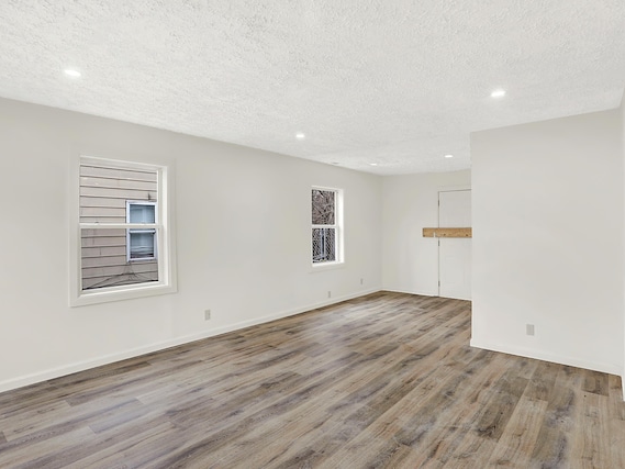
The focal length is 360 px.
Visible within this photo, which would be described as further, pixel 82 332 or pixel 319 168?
pixel 319 168

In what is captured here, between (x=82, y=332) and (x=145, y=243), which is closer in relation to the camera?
(x=82, y=332)

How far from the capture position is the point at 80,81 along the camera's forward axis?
265cm

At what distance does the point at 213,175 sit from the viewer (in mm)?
4498

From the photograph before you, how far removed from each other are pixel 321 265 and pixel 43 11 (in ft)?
16.2

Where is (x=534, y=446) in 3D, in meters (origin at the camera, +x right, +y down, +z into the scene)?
(1.36, 1.29, 2.20)

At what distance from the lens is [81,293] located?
347cm

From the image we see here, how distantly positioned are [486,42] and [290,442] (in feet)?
8.79

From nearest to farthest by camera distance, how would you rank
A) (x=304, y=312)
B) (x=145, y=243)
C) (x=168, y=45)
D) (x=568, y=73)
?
1. (x=168, y=45)
2. (x=568, y=73)
3. (x=145, y=243)
4. (x=304, y=312)

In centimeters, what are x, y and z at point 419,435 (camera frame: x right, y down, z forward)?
(69, 130, 232)

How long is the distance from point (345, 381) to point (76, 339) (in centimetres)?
253

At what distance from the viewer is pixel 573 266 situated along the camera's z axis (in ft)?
11.3

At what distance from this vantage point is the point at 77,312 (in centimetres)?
339

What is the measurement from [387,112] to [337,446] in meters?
2.77

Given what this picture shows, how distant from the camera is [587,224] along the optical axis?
3.39 metres

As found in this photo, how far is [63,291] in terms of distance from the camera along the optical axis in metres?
3.31

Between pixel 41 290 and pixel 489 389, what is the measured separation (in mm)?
3942

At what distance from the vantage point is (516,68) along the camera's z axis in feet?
8.03

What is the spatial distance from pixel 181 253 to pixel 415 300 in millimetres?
4343

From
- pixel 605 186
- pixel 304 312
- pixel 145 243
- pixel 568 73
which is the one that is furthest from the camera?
pixel 304 312

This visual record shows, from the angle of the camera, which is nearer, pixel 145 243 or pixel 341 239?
pixel 145 243

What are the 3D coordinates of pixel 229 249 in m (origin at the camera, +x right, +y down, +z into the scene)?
(-1.08, 0.20, 4.68)

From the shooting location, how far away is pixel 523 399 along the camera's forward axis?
281cm
